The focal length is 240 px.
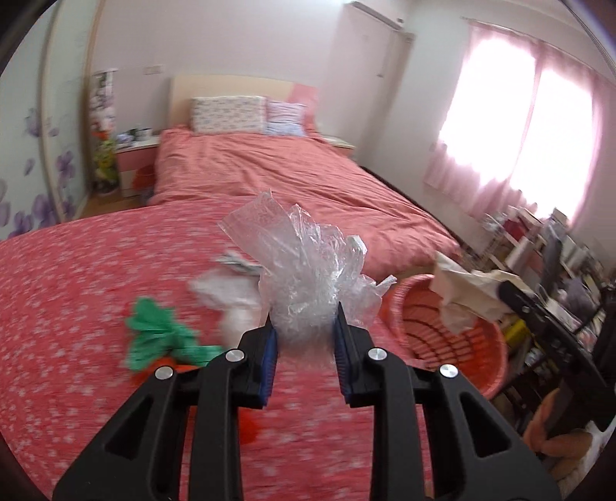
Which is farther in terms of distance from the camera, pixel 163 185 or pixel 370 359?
pixel 163 185

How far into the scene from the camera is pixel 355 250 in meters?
0.134

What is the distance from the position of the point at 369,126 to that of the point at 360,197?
7.347 feet

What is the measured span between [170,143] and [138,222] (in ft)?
4.937

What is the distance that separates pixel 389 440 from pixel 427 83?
331.0 centimetres

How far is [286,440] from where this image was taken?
17.3cm

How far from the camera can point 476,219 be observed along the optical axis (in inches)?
76.88

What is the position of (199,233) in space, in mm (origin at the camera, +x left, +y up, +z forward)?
(185, 31, 377)

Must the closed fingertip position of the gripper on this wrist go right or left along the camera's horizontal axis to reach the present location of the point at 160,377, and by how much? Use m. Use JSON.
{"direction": "left", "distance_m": 0.047}

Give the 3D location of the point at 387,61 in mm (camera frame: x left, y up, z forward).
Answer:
(-1069, 2531, 2268)

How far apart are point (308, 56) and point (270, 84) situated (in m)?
0.579

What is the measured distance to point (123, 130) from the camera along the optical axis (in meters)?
1.501

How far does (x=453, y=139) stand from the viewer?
203.9 centimetres

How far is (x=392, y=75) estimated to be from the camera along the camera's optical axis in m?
2.451

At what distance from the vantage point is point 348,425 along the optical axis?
195mm

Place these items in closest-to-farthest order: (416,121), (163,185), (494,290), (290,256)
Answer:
(290,256)
(494,290)
(163,185)
(416,121)

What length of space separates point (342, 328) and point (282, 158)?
1644 millimetres

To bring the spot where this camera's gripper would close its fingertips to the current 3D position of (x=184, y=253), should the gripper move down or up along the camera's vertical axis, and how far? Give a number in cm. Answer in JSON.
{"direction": "up", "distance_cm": 3.1}

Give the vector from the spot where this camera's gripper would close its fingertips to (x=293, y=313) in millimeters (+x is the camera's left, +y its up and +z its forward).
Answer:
(6, 7, -26)

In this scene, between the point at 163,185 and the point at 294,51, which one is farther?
the point at 294,51

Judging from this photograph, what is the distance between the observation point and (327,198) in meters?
1.227

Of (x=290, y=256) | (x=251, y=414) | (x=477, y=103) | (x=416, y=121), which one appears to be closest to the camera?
(x=290, y=256)

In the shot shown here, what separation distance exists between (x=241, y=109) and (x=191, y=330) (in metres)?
2.140

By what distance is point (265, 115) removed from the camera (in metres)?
1.975

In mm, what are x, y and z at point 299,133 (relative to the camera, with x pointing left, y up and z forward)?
(77, 1163, 2145)

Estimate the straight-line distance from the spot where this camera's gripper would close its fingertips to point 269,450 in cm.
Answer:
15.7

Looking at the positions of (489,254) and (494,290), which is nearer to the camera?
(494,290)
